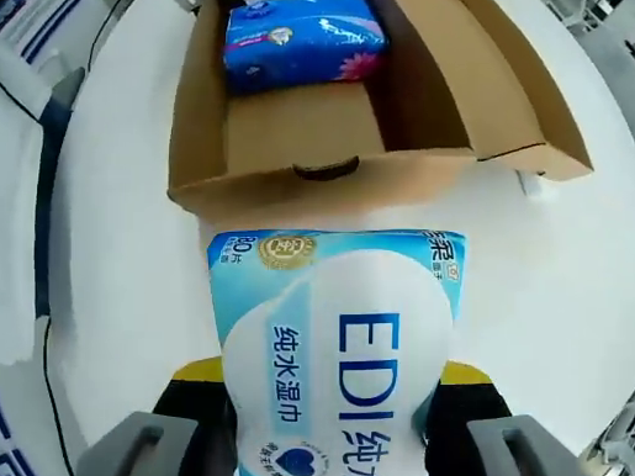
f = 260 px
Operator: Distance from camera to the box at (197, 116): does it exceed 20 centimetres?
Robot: nope
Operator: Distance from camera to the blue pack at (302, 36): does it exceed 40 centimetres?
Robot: nope
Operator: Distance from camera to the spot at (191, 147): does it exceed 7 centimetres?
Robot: yep
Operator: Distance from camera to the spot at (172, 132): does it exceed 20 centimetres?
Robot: nope
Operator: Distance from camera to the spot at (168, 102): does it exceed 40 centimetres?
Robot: nope
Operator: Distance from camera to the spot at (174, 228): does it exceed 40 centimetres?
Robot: nope
